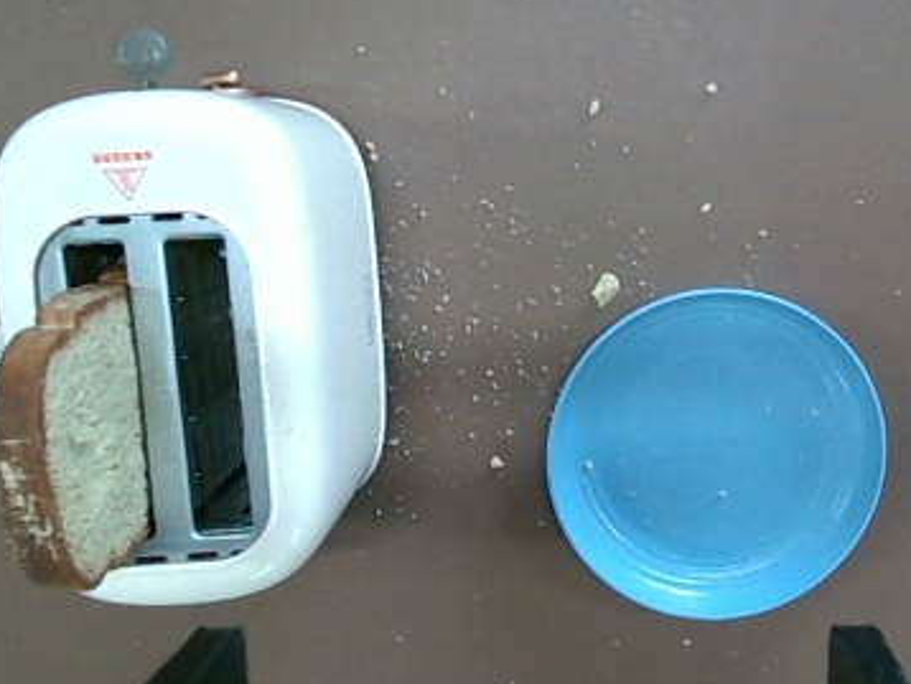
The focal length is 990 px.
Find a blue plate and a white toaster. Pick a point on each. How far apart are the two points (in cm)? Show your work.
Blue plate: at (718, 451), depth ≈ 58.8 cm
White toaster: at (301, 242), depth ≈ 41.8 cm
Difference in the image plane ≈ 23.0 cm
Depth difference = 58.8 − 41.8 = 17.0 cm
Total distance = √(difference in the image plane² + depth difference²) = √(23.0² + 17.0²) = 28.6 cm
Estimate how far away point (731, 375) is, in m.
0.58
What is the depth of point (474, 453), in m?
0.59
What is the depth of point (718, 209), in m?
0.58
